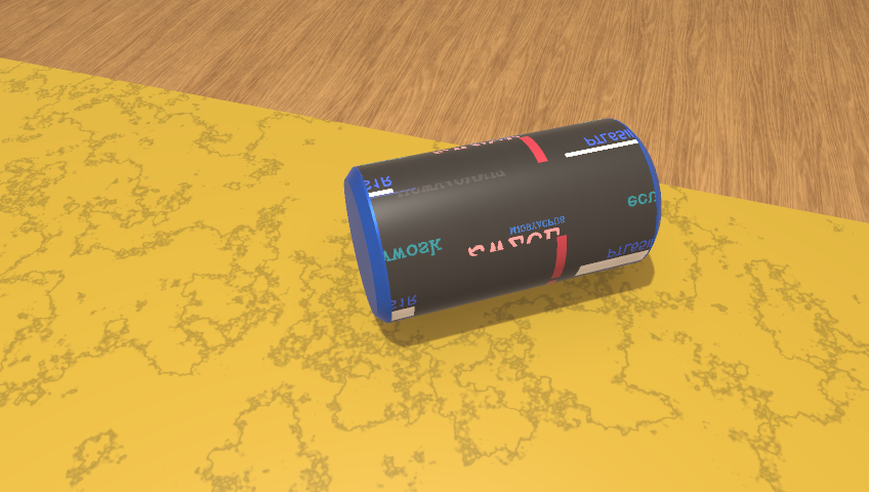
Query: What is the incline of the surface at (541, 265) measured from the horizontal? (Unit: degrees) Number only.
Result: 87
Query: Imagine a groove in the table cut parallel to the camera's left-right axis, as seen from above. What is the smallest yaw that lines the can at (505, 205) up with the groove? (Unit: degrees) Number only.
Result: 17
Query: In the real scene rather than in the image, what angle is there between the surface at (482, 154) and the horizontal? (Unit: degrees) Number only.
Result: 9
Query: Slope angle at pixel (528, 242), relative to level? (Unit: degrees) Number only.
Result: 66
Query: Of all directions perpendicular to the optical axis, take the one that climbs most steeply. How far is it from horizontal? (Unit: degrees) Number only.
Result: 44
